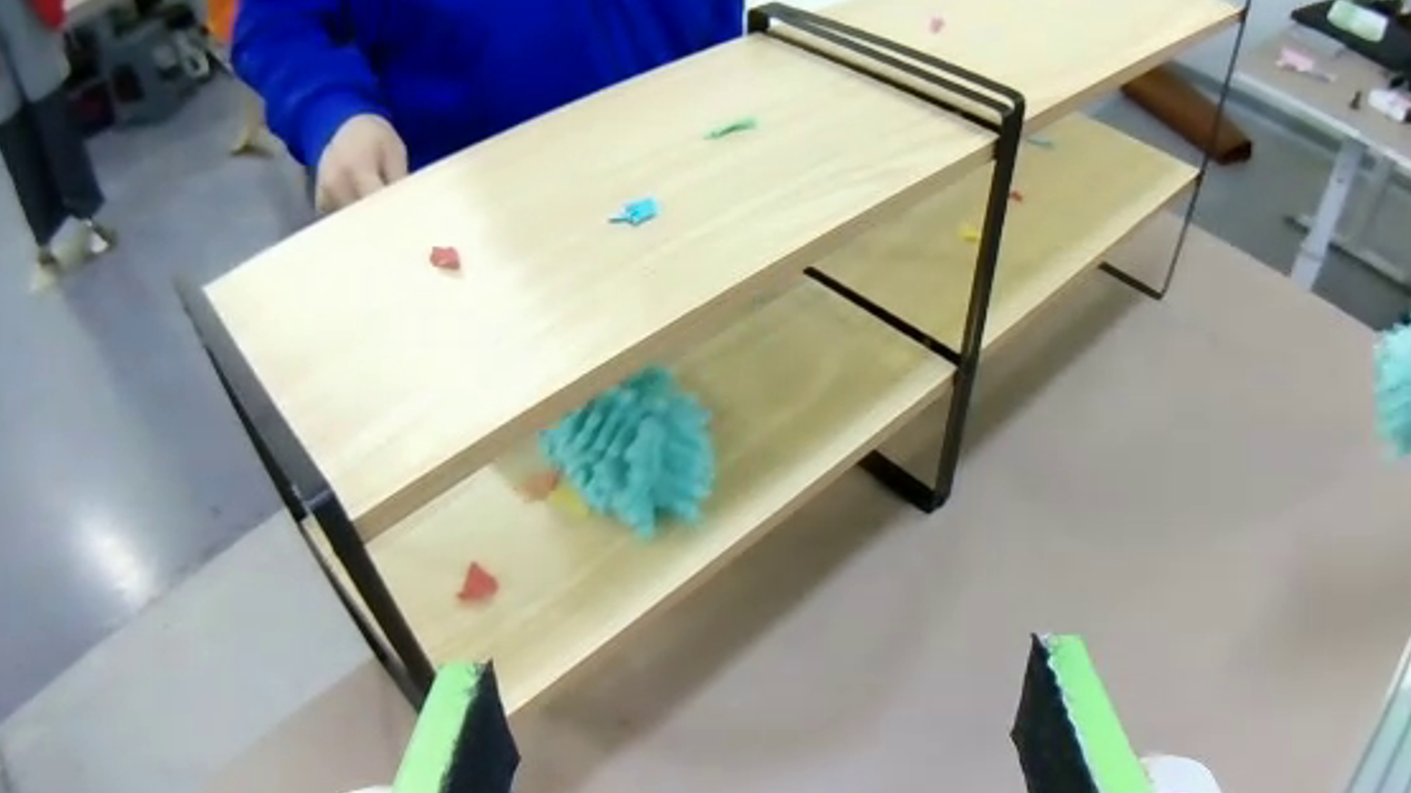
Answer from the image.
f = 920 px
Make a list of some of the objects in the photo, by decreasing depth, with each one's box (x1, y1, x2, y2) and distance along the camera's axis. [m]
- wooden shelf: [819, 117, 1197, 348], 0.771 m
- wooden shelf: [369, 280, 953, 712], 0.616 m
- teal fluffy duster: [539, 366, 714, 539], 0.507 m
- red paper scrap: [458, 562, 501, 602], 0.504 m

